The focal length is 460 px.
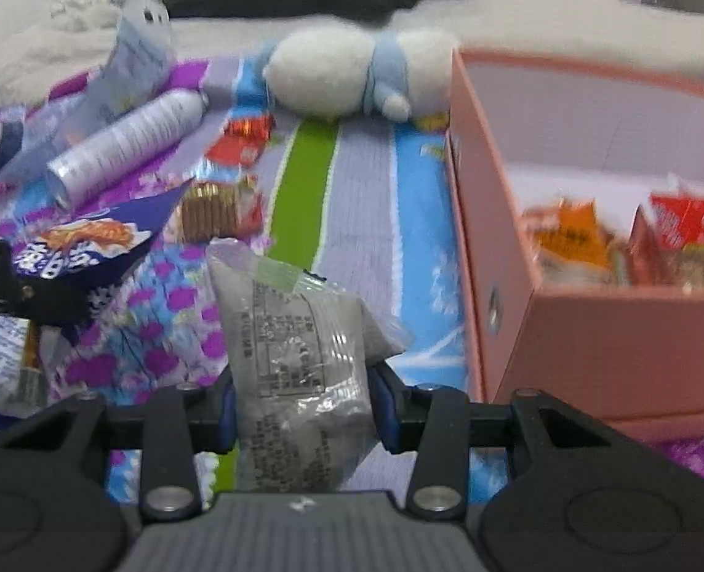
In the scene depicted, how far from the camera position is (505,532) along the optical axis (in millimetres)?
51

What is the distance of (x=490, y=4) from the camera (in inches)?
28.98

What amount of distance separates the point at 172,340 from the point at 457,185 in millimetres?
242

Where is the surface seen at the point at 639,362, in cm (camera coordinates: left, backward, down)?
(-12.1, -16.3, 3.4)

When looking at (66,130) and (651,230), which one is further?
(66,130)

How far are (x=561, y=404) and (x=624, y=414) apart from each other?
0.476 ft

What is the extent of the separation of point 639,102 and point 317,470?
443 millimetres

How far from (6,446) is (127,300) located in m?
0.270

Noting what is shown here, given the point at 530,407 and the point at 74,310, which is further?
the point at 74,310

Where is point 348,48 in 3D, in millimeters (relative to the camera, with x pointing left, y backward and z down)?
(0, -437, -250)

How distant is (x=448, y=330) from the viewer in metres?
0.287

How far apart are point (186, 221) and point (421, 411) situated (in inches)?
13.20

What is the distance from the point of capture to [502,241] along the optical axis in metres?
0.198

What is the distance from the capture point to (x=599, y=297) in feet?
0.466

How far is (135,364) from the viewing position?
263mm

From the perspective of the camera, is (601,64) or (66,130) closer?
(601,64)

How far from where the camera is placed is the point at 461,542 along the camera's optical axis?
0.165ft

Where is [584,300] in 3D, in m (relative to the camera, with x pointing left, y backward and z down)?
(-0.081, -0.144, 0.006)

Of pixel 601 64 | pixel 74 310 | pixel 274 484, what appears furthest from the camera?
pixel 601 64

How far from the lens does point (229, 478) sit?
21.0 cm

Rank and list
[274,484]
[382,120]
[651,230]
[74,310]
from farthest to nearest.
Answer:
[382,120], [651,230], [74,310], [274,484]

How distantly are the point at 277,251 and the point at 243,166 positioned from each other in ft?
0.441

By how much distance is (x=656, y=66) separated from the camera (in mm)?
560
